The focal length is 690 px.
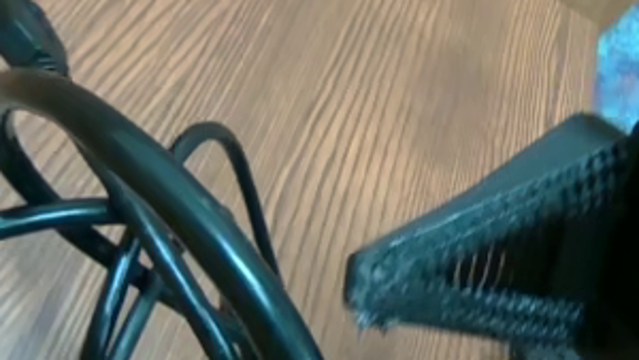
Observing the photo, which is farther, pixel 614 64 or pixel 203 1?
pixel 614 64

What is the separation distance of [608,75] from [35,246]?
2.236 feet

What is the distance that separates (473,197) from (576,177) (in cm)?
2.6

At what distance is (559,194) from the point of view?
161mm

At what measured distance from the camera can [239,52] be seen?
1.795 ft

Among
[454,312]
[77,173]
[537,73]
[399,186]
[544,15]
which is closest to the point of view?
[454,312]

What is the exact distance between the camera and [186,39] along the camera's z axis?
0.533 meters

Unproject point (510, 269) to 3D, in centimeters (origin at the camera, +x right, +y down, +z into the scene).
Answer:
(4.7, 2.2, 16.7)

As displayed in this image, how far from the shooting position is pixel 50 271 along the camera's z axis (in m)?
0.406

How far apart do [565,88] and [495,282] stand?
0.572 m

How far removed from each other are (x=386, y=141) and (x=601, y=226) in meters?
0.388

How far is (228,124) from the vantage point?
0.506 meters

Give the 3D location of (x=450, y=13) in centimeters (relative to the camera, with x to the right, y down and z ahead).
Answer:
(13.0, -16.3, 67.6)

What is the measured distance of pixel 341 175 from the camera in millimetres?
521

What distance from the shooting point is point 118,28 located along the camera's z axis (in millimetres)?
515

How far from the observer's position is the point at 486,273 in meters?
0.165

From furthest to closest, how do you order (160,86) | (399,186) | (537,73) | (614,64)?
(614,64), (537,73), (399,186), (160,86)

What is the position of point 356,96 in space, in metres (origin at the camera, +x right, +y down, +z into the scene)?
(0.032, -0.068, 0.569)

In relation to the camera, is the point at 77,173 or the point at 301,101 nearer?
the point at 77,173

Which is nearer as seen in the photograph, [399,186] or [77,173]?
[77,173]

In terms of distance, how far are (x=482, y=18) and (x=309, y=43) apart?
0.694ft

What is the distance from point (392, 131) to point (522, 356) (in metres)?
0.206

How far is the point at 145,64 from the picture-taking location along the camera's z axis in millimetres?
506
